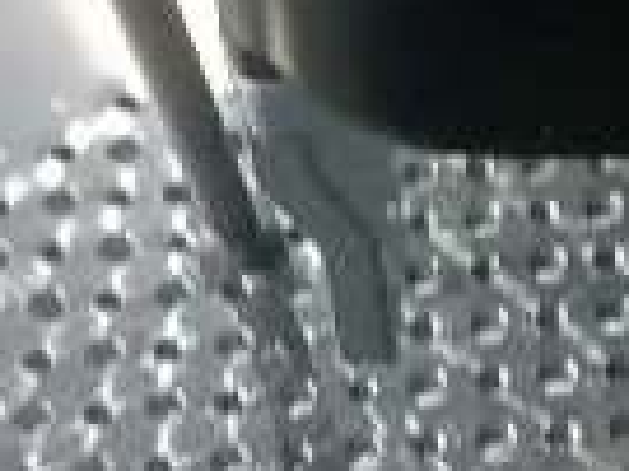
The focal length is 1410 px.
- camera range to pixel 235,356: 31.8 centimeters
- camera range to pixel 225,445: 30.6 centimeters
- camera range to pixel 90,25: 37.9 centimeters
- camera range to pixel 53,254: 34.2 centimeters
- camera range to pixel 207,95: 29.0 centimeters
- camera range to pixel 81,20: 38.0 centimeters
